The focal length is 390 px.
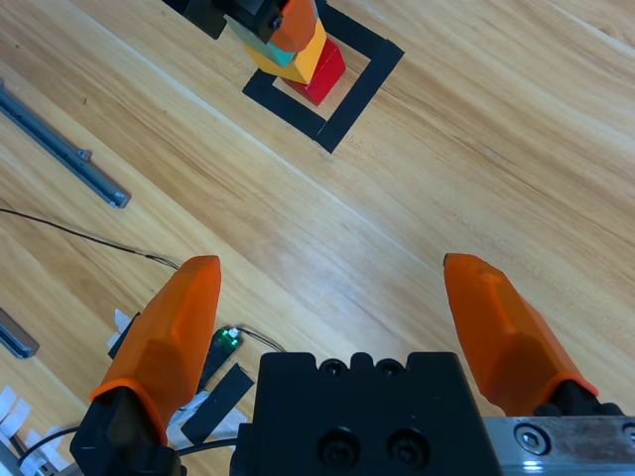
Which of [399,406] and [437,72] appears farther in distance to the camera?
[437,72]

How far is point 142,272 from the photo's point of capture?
374 millimetres

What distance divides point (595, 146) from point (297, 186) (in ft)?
0.769

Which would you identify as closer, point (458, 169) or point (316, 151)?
point (458, 169)

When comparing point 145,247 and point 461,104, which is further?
point 145,247

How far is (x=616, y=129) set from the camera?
0.287 metres

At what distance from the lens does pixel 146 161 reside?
14.61 inches

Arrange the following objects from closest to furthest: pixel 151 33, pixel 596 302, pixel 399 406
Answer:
pixel 399 406, pixel 596 302, pixel 151 33

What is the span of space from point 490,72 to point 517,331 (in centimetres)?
27.3

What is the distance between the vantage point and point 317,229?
33.7cm

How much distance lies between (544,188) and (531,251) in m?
0.049

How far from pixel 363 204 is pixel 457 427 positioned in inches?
10.51

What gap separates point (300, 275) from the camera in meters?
0.341

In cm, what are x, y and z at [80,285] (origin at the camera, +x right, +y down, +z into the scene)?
(-23.8, 3.9, 38.9)

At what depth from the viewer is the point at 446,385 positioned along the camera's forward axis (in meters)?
0.078

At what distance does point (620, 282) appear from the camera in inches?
11.33

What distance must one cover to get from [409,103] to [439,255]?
0.127 metres

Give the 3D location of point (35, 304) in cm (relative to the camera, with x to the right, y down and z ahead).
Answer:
(-29.4, 6.1, 40.0)

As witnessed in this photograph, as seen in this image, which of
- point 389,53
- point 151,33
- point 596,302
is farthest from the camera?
point 151,33

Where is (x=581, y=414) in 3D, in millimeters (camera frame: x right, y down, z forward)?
(57, 36, 83)

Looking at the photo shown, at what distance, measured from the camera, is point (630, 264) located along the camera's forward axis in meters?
0.286

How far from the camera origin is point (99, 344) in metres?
0.385

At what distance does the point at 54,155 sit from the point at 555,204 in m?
0.451
